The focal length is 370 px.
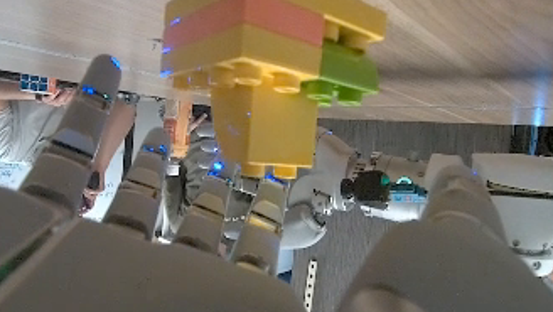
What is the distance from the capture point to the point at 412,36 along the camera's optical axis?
236mm

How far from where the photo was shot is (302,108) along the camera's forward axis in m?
0.135

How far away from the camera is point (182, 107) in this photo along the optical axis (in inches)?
35.39

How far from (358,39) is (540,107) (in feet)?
1.420

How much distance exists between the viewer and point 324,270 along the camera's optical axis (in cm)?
183.5

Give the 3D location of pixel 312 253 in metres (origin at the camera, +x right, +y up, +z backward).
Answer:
(0.177, -0.451, -1.867)

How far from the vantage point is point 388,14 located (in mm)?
201

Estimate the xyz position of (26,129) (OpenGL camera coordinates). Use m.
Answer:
(-0.927, 0.092, -1.341)

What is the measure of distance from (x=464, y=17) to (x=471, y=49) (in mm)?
65

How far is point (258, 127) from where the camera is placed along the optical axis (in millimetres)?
124

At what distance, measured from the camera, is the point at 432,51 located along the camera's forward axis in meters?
0.267

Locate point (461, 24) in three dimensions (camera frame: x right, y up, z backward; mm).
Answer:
(100, 66, -208)

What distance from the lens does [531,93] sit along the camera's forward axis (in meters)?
0.382

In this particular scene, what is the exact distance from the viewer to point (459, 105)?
486 millimetres

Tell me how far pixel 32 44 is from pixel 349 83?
363 millimetres

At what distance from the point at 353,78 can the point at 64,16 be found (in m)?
0.224
